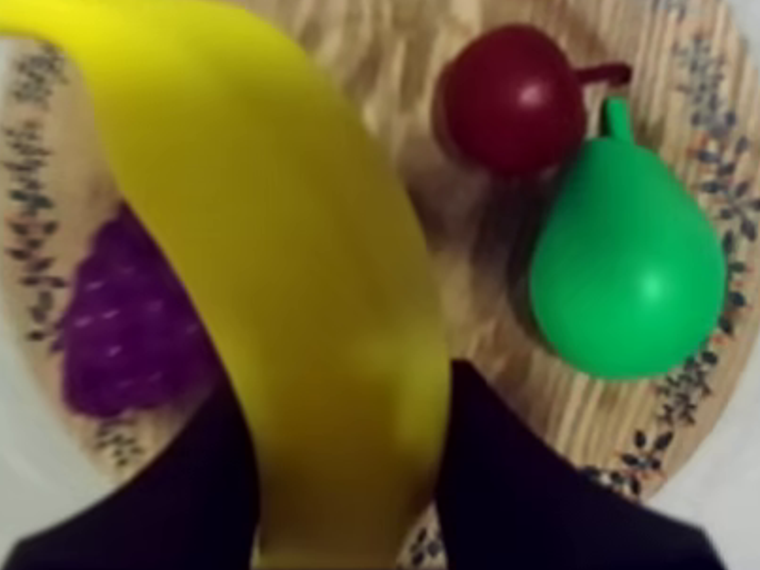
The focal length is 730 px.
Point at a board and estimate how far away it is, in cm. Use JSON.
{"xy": [736, 104], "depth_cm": 24.5}
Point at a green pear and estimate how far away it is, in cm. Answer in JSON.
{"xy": [625, 257], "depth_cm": 21.4}
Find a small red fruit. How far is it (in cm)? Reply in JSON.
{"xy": [513, 95], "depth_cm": 22.7}
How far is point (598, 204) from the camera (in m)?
0.23
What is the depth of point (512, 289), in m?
0.28
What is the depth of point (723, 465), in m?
0.28
